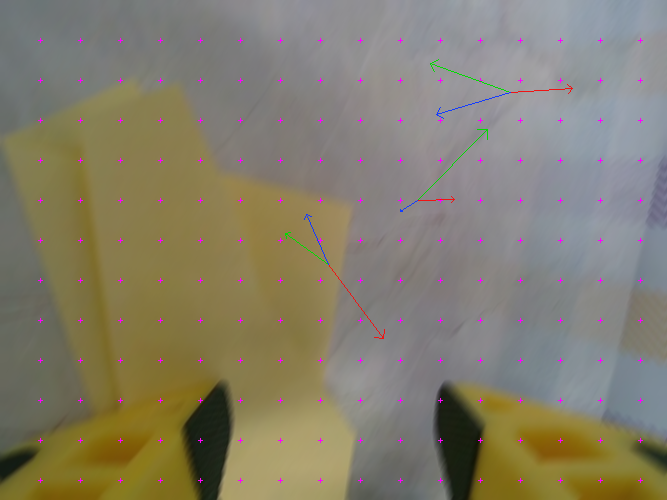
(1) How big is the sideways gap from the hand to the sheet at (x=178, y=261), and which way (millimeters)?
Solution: 31 to the left
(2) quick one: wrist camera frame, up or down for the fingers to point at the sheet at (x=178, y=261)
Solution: up
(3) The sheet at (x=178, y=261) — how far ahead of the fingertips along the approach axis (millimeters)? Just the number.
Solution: 5
